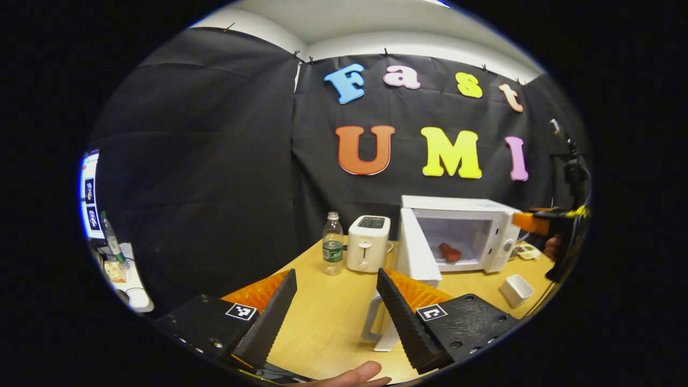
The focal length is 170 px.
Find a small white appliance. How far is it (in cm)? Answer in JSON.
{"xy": [368, 230], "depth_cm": 48.3}
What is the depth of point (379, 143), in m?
0.837
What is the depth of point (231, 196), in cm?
66.3
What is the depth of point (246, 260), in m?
0.723
